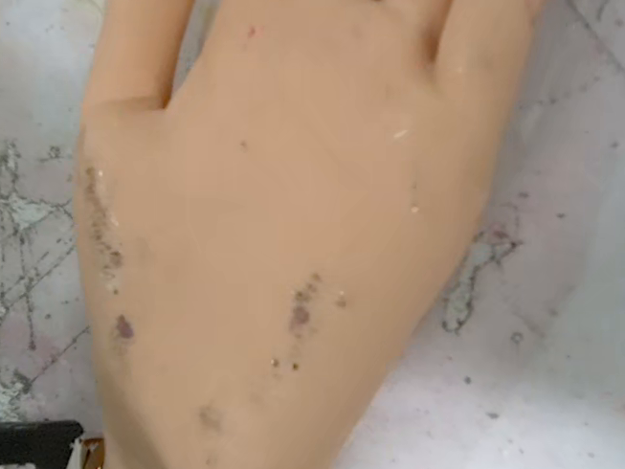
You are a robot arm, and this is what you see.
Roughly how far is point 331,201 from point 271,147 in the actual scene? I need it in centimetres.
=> 1.5 centimetres
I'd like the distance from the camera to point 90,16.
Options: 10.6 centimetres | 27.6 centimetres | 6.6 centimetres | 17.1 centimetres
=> 17.1 centimetres
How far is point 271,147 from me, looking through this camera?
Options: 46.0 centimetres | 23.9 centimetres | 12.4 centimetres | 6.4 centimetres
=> 12.4 centimetres
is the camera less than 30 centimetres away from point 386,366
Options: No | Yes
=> Yes
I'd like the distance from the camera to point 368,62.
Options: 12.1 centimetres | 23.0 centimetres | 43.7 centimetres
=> 12.1 centimetres
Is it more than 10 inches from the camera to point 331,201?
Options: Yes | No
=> No
